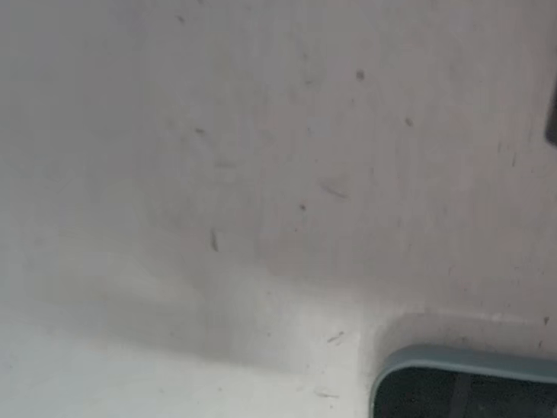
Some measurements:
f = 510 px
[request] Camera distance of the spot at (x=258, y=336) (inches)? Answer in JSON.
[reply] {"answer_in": 5.1}
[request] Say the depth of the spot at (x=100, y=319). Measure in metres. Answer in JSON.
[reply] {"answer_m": 0.143}
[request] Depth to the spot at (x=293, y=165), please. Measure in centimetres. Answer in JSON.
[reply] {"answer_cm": 11.4}
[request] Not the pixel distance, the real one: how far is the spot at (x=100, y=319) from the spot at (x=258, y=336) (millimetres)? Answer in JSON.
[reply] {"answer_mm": 36}
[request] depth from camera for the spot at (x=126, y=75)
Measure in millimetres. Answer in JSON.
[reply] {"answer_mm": 123}
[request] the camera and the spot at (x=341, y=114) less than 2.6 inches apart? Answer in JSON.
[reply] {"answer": false}
